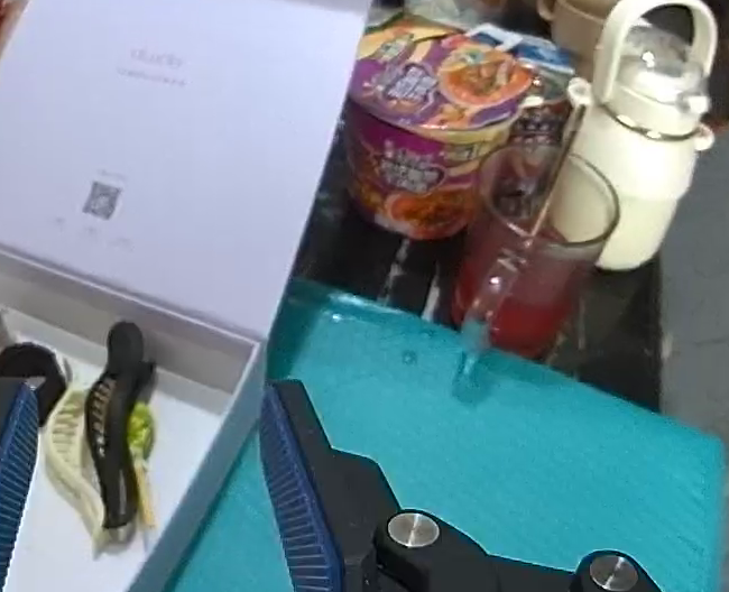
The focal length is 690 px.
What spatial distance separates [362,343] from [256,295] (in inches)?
3.58

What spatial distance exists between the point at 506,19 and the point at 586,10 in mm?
96

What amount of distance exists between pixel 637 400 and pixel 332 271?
22.7 cm

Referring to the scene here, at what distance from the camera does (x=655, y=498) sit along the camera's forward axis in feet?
1.17

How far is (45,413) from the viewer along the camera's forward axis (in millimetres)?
337

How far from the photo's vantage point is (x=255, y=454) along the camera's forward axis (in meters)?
0.36

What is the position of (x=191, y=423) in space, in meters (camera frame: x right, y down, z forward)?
(-0.091, 0.070, 0.363)

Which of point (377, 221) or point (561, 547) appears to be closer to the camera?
point (561, 547)

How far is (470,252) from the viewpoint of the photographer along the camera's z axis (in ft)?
1.34

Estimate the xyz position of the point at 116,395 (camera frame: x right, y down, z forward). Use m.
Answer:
(-0.121, 0.051, 0.326)

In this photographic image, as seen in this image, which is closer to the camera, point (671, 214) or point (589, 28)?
point (671, 214)

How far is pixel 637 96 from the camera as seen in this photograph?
403 mm

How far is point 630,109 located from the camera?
0.41 meters

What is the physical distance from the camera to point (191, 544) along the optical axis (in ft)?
1.06

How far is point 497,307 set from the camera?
359 millimetres

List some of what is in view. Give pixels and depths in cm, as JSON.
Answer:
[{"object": "black clip", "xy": [113, 425], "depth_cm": 31.8}]

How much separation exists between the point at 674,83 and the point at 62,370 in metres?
0.41

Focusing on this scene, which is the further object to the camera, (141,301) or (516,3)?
(516,3)
